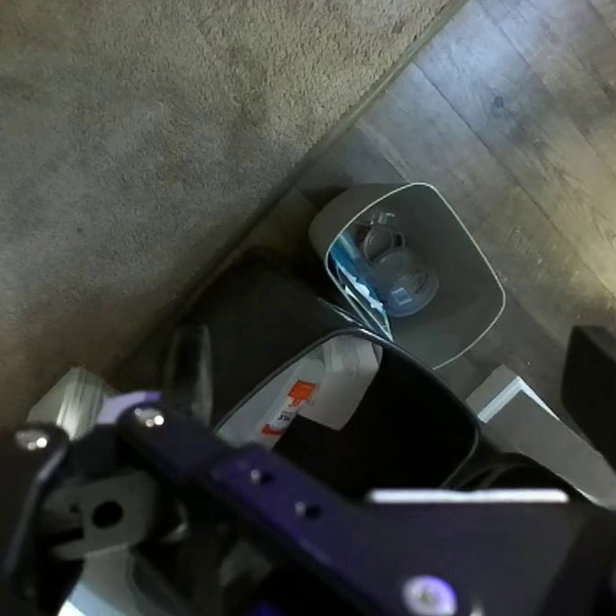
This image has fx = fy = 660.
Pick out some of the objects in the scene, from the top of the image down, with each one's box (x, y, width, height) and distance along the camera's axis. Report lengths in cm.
1. gray trash bin: [308, 183, 197, 186]; 108.7 cm
2. black trash bin: [184, 255, 295, 243]; 85.8 cm

